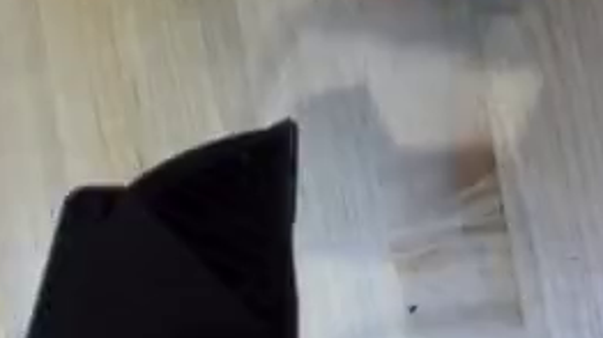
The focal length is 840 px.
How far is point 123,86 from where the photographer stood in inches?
13.91

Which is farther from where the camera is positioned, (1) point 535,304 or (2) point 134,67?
(2) point 134,67

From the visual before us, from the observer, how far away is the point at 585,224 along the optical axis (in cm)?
30.7

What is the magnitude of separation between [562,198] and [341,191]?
0.083 meters

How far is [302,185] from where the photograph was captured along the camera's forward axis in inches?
13.18

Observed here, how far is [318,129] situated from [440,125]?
0.048 metres

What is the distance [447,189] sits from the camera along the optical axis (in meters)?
0.319

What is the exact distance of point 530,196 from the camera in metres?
0.311

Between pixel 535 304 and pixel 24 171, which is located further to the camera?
pixel 24 171

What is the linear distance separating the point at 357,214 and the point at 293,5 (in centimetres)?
8.6

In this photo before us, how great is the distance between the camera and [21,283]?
379mm

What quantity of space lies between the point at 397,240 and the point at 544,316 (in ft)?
0.199

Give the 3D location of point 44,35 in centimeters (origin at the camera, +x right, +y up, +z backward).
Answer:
(-11.1, 5.8, -36.1)

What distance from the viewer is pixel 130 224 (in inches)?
5.30

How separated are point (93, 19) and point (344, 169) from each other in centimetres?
12.5

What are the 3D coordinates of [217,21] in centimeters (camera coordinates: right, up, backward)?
(-3.4, 6.0, -33.8)

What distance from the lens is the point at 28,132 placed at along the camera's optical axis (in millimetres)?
369

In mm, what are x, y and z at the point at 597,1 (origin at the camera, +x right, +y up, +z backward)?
(106, 60, -297)

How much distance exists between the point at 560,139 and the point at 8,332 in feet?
0.833

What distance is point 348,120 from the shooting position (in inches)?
12.88
